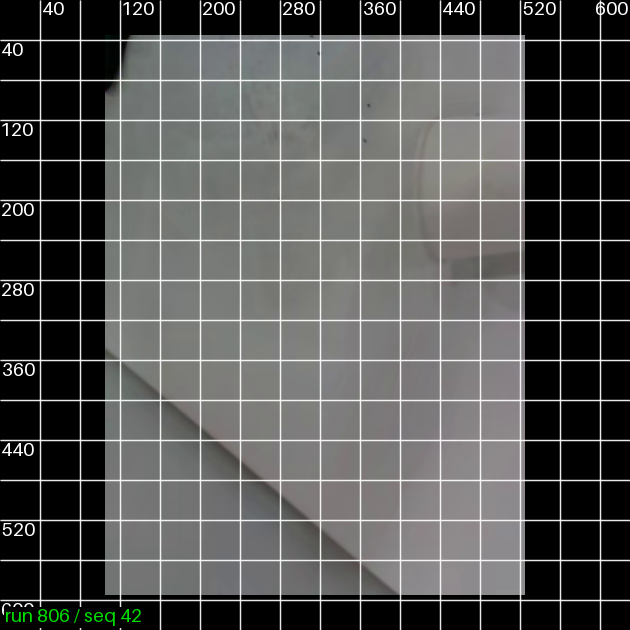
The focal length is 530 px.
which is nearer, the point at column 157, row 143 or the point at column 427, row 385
point at column 427, row 385
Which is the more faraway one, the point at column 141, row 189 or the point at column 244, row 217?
point at column 141, row 189
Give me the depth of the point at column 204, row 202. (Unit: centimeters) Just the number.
44.0
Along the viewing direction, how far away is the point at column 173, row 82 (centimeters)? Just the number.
44.3
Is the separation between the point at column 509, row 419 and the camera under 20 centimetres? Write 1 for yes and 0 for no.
0
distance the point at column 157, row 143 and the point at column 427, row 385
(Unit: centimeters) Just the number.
30.9
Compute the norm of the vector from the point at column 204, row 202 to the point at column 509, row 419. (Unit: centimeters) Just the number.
28.6
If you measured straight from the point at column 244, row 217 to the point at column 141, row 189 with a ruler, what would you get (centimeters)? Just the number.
12.7
